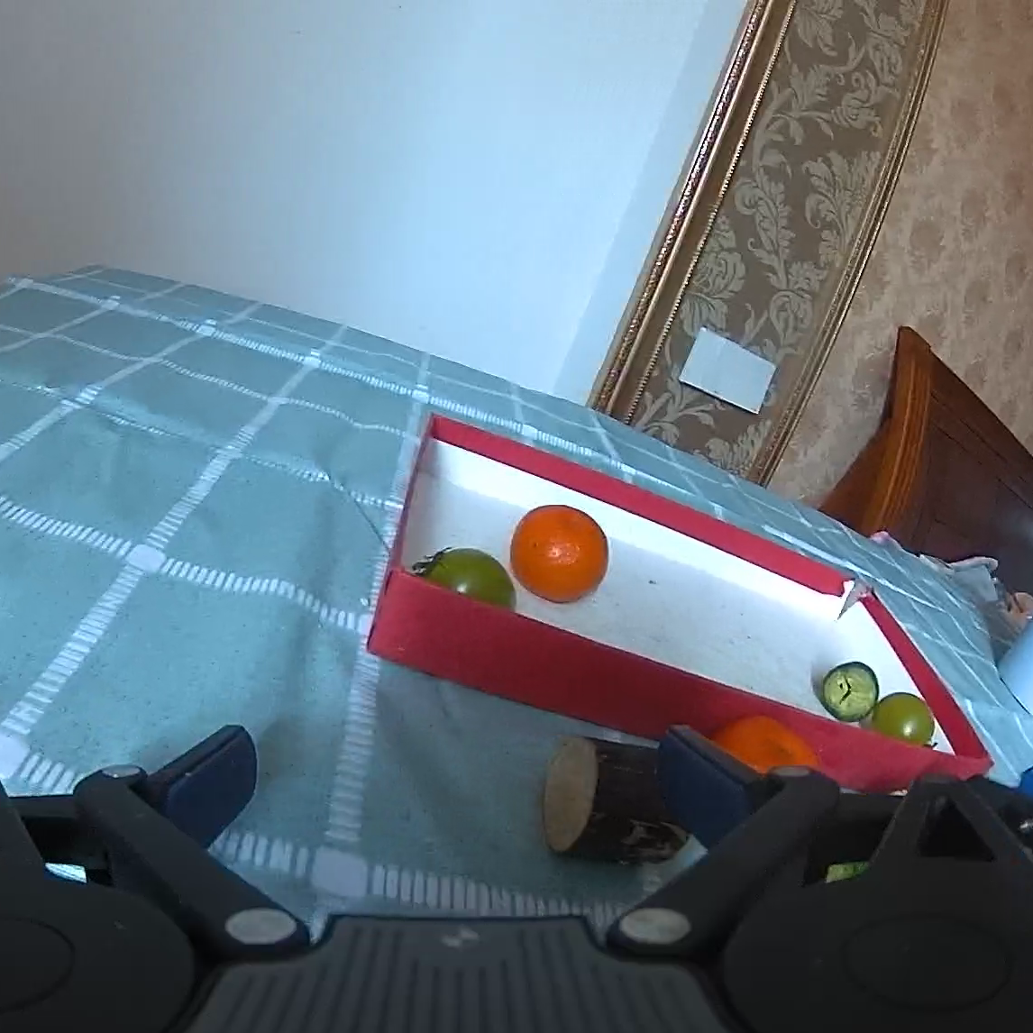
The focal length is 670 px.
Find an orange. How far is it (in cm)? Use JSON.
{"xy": [559, 547], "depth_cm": 28.0}
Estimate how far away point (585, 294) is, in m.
0.910
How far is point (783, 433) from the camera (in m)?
1.034
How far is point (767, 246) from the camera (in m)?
0.842
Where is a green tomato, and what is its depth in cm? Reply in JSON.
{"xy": [469, 571], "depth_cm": 23.0}
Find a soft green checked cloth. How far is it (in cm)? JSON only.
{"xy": [63, 526], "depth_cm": 21.8}
